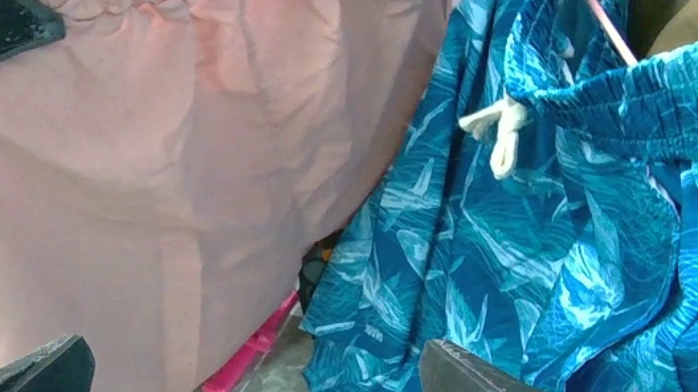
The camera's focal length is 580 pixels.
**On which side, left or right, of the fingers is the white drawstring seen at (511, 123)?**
Right.

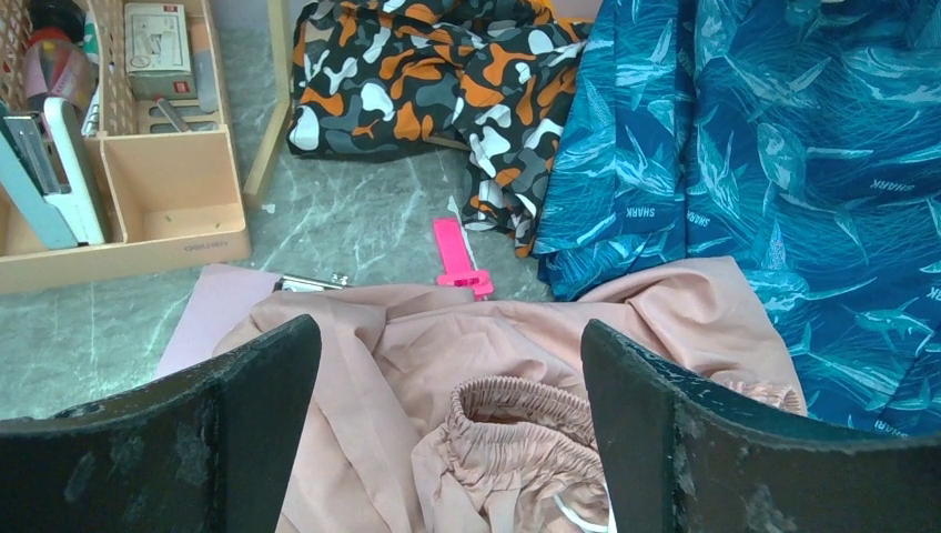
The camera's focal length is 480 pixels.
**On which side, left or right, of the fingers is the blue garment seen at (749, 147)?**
Right.

